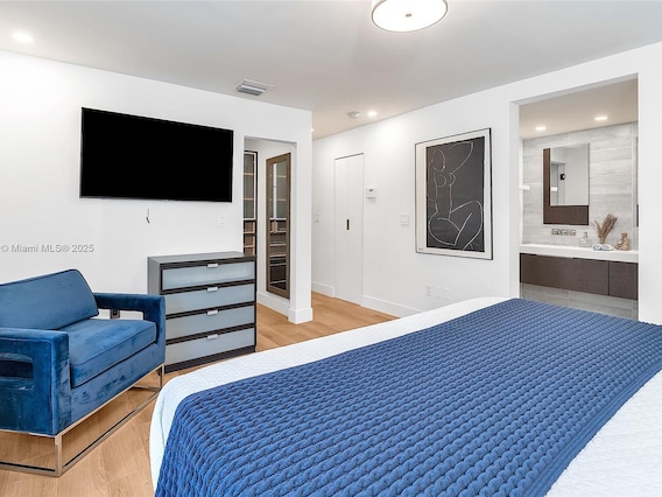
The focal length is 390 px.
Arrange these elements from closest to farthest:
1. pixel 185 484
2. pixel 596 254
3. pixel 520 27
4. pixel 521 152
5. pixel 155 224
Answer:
pixel 185 484 → pixel 520 27 → pixel 155 224 → pixel 596 254 → pixel 521 152

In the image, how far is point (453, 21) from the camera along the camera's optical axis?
8.04 ft

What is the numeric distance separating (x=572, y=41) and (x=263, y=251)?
158 inches

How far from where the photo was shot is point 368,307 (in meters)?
5.22

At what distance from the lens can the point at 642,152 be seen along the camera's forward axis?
2.87 meters

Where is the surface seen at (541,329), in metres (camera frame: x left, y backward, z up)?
(-0.92, -1.76, -0.36)

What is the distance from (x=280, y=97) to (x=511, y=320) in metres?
3.03

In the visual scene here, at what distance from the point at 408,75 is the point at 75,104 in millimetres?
2725

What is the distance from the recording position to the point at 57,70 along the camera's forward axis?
2946mm

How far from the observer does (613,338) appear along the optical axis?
1650 millimetres

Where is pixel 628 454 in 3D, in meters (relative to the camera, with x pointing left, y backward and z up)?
(-0.64, -0.87, -0.44)

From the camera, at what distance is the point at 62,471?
5.87 feet

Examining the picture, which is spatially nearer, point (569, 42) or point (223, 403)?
point (223, 403)

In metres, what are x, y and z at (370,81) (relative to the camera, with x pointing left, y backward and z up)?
(-0.34, -3.47, 1.48)

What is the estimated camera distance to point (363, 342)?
5.18ft

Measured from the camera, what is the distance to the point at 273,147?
16.9ft

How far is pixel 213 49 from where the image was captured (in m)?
2.80

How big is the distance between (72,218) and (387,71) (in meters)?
2.81

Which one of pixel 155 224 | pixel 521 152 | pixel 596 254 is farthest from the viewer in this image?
pixel 521 152

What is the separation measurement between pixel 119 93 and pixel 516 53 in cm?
316

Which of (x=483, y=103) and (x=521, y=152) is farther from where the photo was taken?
(x=521, y=152)

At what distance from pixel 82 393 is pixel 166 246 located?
1.76 meters

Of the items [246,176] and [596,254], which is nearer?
[596,254]
